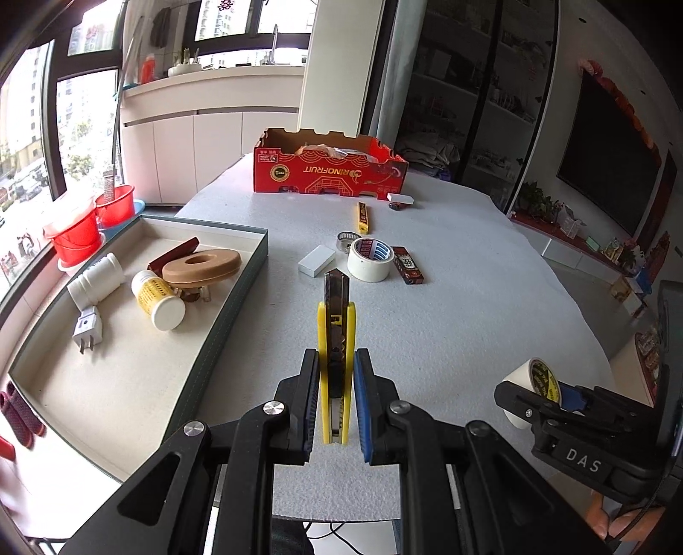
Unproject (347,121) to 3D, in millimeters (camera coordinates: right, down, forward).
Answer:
(53, -713, 934)

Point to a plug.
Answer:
(87, 329)

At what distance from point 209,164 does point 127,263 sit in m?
1.190

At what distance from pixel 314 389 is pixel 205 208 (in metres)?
0.403

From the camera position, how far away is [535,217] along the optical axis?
62.06 inches

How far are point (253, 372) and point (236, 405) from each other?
1.32 inches

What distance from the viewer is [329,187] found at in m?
0.468

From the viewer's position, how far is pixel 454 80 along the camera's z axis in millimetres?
990

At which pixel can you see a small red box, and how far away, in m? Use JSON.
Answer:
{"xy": [407, 265], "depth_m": 0.325}

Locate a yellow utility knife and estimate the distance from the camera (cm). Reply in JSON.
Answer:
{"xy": [336, 337], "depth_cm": 11.5}

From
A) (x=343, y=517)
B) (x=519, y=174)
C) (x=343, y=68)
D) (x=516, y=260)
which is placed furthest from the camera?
(x=519, y=174)

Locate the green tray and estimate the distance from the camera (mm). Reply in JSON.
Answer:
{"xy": [252, 273], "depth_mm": 265}

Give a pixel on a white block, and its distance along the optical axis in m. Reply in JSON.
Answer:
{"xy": [316, 261], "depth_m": 0.302}

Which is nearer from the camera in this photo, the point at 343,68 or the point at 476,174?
the point at 343,68

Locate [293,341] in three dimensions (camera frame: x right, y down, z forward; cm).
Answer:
(-3.7, 4.5, 23.0)

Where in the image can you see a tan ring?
(200, 267)

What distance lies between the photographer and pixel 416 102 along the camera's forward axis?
1.135 metres

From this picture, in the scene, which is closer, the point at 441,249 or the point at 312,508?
the point at 312,508

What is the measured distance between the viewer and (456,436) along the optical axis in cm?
6.8

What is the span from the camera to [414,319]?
271 millimetres

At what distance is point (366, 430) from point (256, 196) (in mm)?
451

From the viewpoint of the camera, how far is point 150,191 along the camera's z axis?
1.259 m

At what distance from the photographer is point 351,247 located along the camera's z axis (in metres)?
0.303
